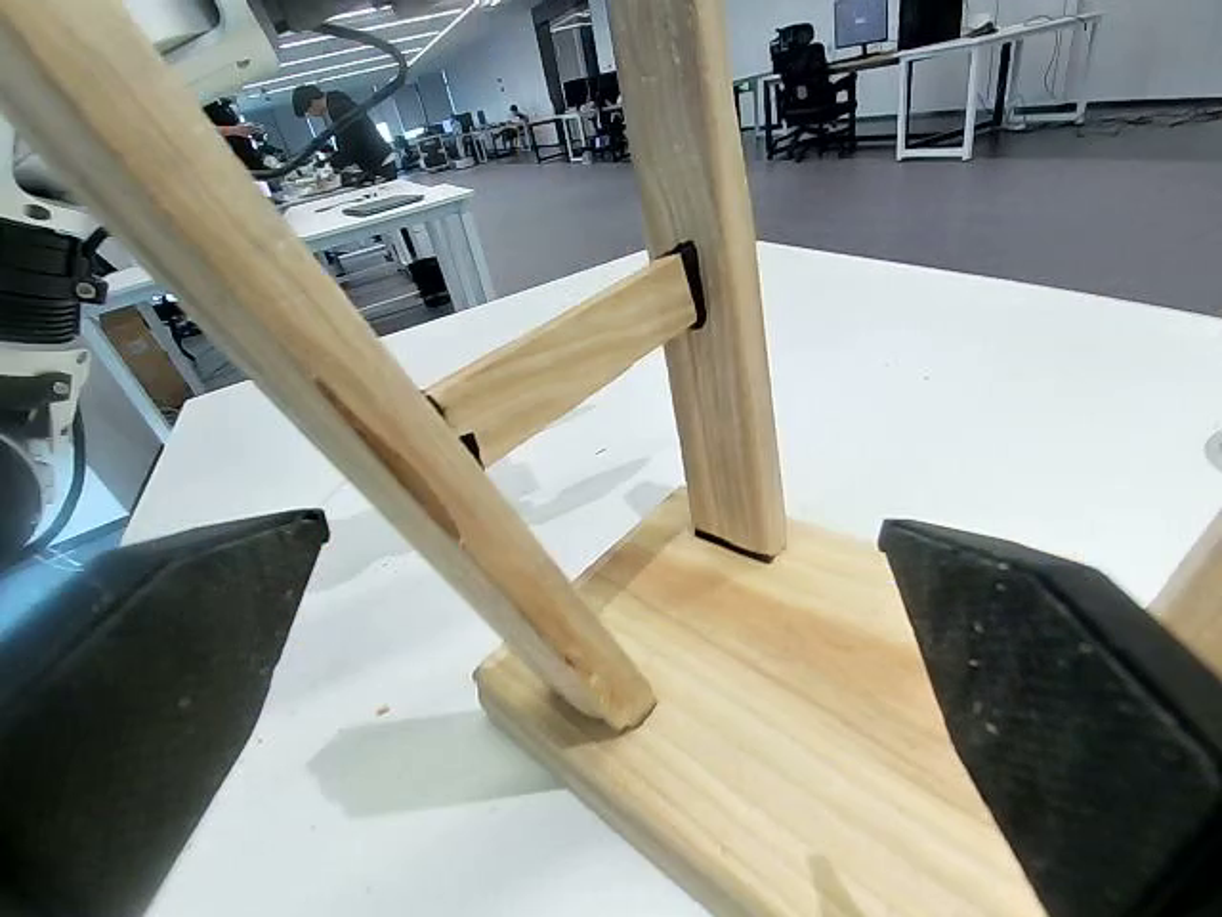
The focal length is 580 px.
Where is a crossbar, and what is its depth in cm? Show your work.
Location: (564, 362)
Endpoints: (558, 317), (598, 388)
Span in pixels = sqrt((598 - 558)**2 + (388 - 317)**2) = 81 px
Real span ~ 2.5 cm
Distance = focal length * real span / span in pixels = 580 * 2.5 / 81 = 17.9 cm
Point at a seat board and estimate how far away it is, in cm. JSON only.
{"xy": [802, 709], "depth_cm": 17.7}
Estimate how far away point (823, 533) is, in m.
0.236
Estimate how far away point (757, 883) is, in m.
0.143
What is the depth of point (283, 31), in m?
0.205
